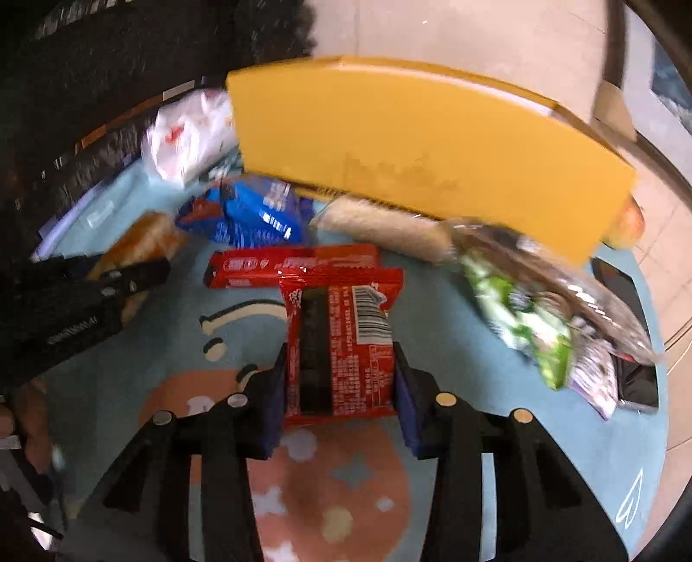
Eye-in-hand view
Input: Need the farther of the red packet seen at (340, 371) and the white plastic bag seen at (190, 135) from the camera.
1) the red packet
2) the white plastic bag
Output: 2)
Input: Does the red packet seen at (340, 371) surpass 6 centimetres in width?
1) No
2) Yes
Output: 1)
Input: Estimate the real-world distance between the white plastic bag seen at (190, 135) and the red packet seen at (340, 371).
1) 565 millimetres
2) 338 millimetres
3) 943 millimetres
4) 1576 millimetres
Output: 2)
